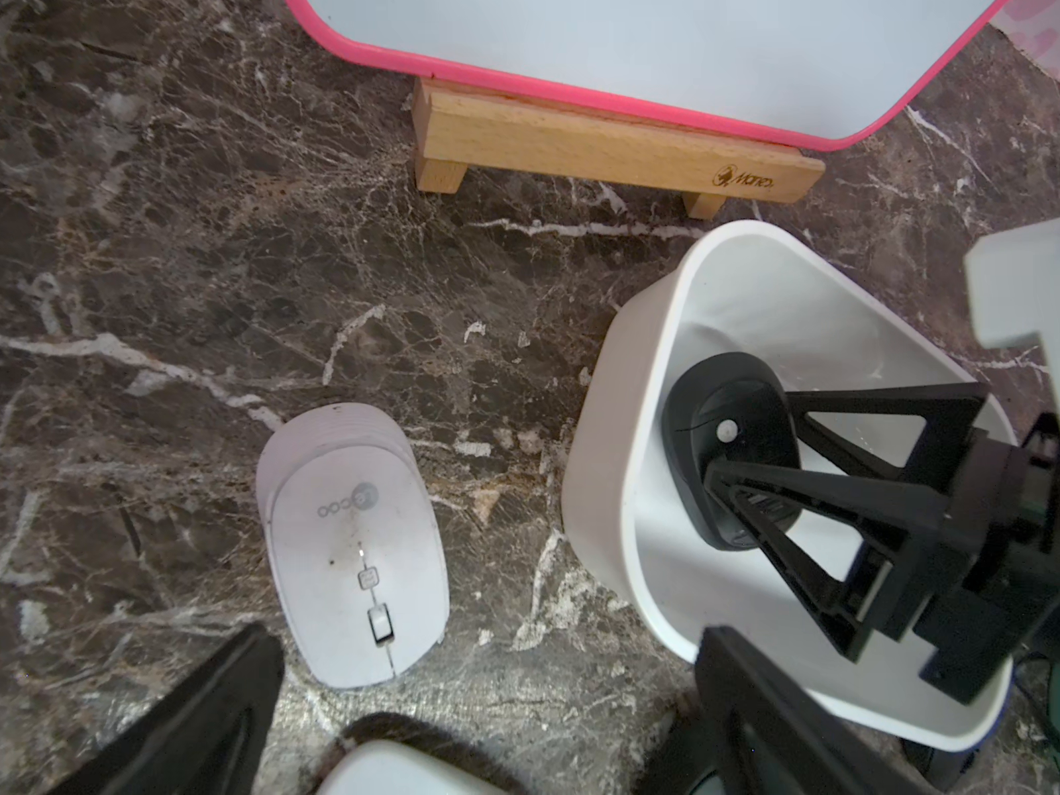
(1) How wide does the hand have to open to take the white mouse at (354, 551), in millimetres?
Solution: Probably around 56 millimetres.
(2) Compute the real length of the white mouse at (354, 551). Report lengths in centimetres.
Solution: 10 centimetres or so.
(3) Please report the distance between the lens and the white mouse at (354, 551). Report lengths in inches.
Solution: 6 inches from the camera.
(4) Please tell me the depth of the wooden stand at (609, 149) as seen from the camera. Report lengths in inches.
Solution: It's 7 inches away.
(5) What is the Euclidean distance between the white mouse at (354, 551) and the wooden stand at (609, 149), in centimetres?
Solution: Around 17 centimetres, point to point.
